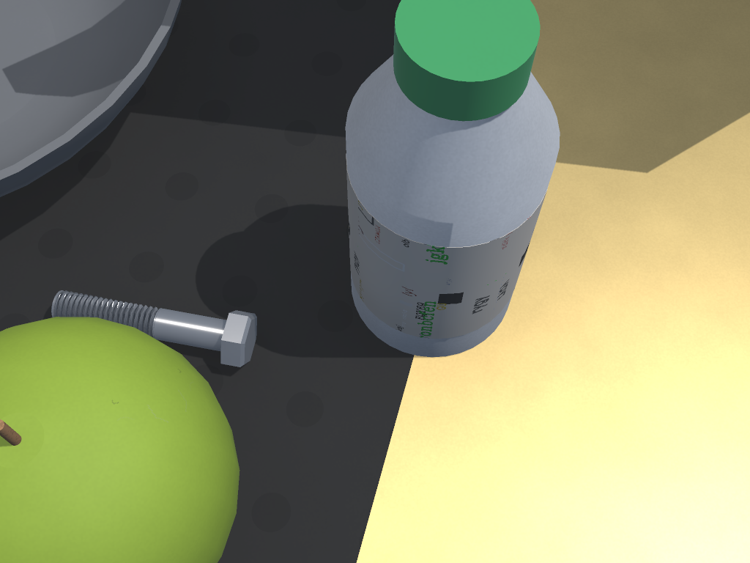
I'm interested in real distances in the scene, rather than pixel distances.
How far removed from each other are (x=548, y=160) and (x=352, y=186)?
0.048 meters

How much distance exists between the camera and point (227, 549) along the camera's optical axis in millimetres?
258

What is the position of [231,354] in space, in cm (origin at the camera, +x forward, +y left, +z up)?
(27.1, 4.3, -2.2)

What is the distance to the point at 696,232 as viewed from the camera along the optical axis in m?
0.305

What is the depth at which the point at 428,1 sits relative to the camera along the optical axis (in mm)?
190

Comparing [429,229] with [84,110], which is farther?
[84,110]

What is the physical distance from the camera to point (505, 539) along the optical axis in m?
0.260

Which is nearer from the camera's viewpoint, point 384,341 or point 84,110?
point 384,341

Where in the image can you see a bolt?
(169, 324)

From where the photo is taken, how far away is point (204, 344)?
0.275m

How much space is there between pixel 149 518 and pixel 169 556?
0.011 m

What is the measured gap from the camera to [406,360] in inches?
11.16

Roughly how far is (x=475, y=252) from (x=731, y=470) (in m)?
0.112

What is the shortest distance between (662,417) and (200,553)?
0.477ft

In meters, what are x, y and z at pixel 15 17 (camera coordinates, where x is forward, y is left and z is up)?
(0.339, 0.134, 0.098)

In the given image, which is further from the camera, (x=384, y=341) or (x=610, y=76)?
(x=610, y=76)

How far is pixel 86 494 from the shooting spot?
0.190m

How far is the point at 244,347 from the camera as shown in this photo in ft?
0.887
